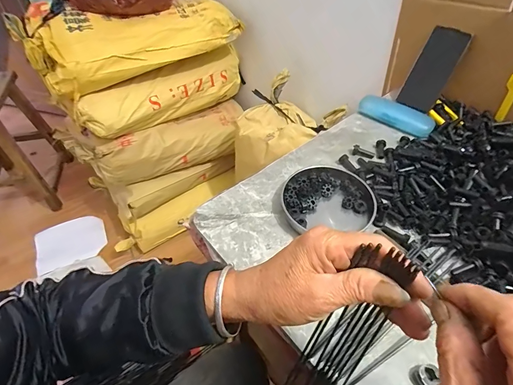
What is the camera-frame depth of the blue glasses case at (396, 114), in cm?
64.9
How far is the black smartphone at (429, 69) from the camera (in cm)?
66.4
